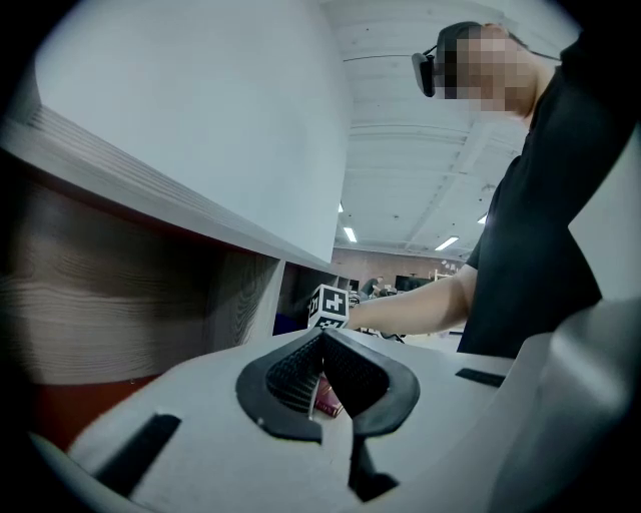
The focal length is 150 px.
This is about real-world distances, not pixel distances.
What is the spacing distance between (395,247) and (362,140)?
3544 mm

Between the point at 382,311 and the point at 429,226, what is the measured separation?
3864mm

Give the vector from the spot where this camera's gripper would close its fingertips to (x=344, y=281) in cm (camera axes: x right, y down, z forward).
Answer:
(10.0, 7.0, 58.6)

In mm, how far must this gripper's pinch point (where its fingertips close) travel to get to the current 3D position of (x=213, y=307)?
196

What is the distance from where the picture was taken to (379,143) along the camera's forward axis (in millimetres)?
1556

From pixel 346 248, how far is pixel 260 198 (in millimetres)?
4621

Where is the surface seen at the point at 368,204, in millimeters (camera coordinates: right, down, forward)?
(988, -1047, 3007)

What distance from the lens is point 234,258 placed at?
0.199 metres

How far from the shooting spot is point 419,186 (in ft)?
6.874

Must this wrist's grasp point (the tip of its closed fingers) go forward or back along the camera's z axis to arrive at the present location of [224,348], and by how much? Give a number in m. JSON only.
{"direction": "forward", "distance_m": 0.068}

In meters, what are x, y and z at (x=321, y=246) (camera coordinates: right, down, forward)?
(0.000, -0.035, 0.688)

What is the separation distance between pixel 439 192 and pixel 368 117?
1684mm

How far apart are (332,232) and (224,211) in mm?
652

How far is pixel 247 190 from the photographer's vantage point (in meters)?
0.267

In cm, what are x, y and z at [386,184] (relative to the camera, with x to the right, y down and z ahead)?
(108.8, -116.9, 228.0)

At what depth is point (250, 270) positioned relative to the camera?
185mm

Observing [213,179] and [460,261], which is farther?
[460,261]

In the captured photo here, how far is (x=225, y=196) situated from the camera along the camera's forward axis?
224mm

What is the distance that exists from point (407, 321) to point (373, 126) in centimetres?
194.4

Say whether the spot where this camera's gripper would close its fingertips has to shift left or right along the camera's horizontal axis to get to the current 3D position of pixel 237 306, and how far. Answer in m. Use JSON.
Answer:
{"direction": "left", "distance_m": 0.119}

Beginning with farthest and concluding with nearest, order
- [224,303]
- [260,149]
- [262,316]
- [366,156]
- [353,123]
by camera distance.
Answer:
[366,156], [353,123], [260,149], [224,303], [262,316]

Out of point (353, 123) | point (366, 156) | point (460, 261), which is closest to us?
point (353, 123)

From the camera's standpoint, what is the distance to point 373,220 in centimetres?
362.8

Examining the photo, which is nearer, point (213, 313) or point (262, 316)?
point (262, 316)

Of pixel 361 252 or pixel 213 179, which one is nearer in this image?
pixel 213 179

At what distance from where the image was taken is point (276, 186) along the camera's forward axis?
1.138 feet

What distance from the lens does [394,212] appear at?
10.004ft
